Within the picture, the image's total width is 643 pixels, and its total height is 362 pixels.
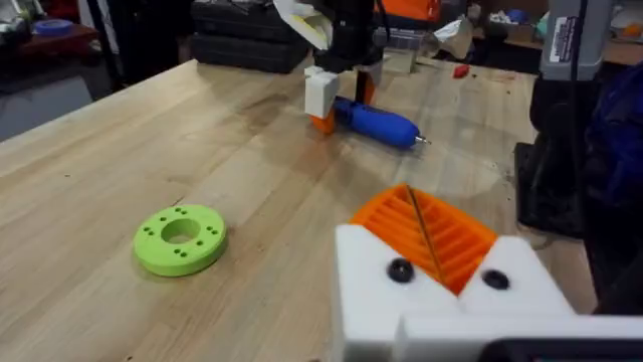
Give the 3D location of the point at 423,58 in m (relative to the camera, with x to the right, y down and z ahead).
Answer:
(0.267, -0.321, 0.933)

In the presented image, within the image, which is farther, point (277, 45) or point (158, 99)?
point (277, 45)

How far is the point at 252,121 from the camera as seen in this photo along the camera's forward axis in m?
0.616

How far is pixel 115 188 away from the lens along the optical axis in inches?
17.90

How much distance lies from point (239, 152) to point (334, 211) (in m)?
0.184

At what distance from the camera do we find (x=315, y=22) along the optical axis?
1.701 feet

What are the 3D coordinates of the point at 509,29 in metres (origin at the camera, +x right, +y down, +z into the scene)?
(0.922, -0.747, 1.762)

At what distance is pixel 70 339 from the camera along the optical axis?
0.295m

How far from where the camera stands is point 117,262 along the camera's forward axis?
36.0cm

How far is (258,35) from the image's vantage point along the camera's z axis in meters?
0.772

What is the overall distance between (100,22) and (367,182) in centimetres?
221.1

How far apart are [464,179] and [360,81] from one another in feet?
0.727

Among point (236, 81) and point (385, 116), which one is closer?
point (385, 116)

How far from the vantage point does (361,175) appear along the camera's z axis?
0.499 metres

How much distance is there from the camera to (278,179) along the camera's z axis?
19.07 inches

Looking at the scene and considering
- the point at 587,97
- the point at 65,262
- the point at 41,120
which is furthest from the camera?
the point at 41,120

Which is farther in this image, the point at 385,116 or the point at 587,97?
the point at 385,116

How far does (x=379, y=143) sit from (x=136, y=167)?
0.353 metres

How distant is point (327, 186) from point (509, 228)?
8.76 inches

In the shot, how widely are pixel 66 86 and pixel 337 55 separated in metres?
1.307

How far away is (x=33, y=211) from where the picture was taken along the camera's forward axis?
1.361 ft

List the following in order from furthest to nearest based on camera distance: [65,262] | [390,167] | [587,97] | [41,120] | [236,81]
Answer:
[41,120]
[236,81]
[390,167]
[587,97]
[65,262]

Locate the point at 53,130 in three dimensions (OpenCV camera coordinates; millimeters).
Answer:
(-412, -85, 568)
